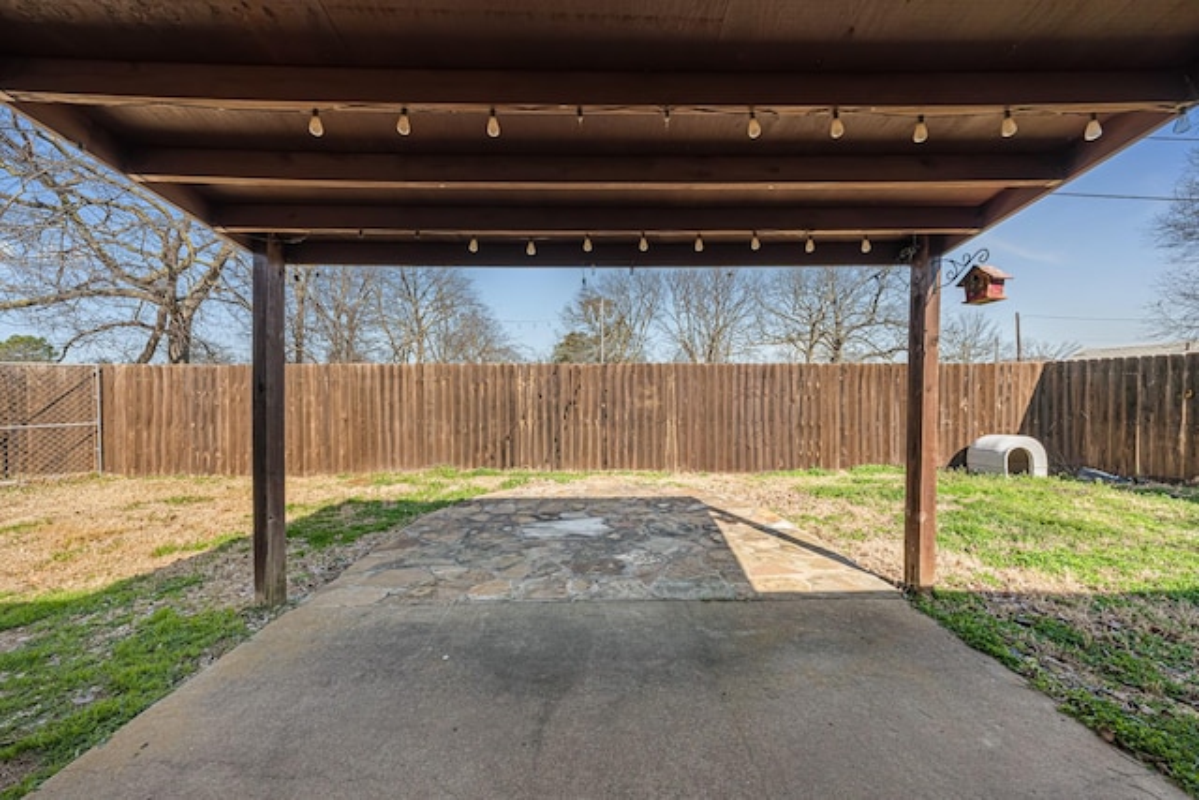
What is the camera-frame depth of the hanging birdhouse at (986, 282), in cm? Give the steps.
Opposite edges: (957, 284), (1006, 284)
Actual size across the line of sight ~ 29.6 cm
Size in the image = 1006 - 957 = 49 px
Focal length ~ 500 px
Distance from the camera = focal length * actual size / size in the image = 500 * 29.6 / 49 = 302.0 cm
